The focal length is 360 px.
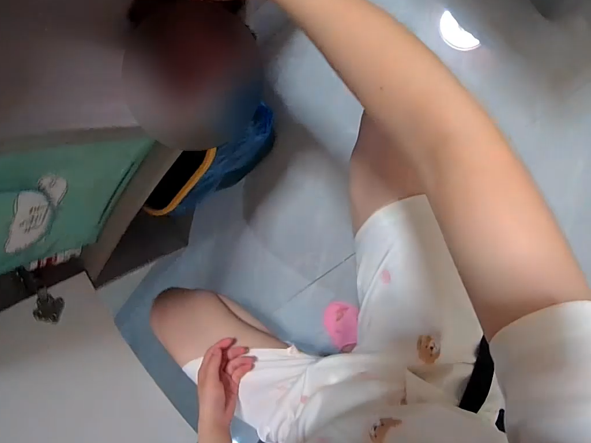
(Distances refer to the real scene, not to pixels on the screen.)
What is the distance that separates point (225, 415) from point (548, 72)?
75.6cm

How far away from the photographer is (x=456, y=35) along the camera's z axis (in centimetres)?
50.1

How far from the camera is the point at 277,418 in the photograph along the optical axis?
46.4 centimetres

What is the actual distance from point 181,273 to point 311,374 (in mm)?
504

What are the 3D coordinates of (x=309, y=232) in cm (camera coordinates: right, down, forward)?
(2.8, 2.2, 70.8)

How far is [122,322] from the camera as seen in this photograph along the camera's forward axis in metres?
0.87

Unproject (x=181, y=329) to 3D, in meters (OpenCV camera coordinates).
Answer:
(-0.199, 0.177, 0.561)

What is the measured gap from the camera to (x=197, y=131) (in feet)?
1.28

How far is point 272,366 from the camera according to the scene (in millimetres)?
508

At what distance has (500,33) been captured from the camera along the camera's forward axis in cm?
47.7

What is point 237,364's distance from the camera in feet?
1.62

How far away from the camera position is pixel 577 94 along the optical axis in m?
0.45

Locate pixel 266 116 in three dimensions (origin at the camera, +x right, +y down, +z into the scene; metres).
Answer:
(-0.055, -0.184, 0.606)

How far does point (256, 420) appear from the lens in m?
0.48
